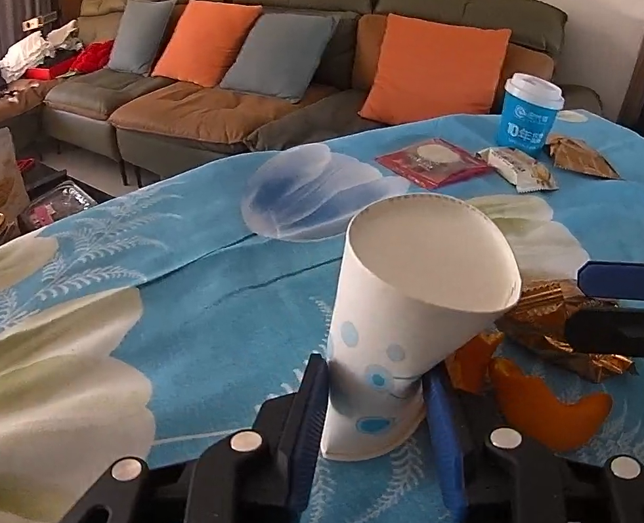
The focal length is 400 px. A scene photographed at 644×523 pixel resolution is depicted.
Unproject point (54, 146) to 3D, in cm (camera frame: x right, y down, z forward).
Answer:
(-147.9, -60.8, 178.7)

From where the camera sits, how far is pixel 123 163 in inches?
58.81

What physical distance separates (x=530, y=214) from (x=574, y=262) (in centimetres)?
5.2

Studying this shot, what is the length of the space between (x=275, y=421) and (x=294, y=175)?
199mm

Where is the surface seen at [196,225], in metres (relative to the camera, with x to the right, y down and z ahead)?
(-0.071, -0.020, 0.219)

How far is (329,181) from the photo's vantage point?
0.860ft

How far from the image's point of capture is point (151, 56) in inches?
69.04

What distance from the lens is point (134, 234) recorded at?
211 mm

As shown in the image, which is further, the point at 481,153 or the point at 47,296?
the point at 481,153

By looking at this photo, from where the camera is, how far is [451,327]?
82 mm

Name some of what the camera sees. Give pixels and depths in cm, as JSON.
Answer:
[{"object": "paper cup", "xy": [402, 323], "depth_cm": 8.4}]

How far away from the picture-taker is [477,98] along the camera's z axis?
1.227m

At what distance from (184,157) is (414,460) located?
1.273 metres

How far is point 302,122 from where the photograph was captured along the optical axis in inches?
49.78

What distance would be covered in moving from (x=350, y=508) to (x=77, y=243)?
0.647 feet

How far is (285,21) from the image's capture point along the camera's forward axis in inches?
57.20

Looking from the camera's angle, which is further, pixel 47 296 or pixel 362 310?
pixel 47 296

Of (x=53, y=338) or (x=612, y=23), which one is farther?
(x=612, y=23)
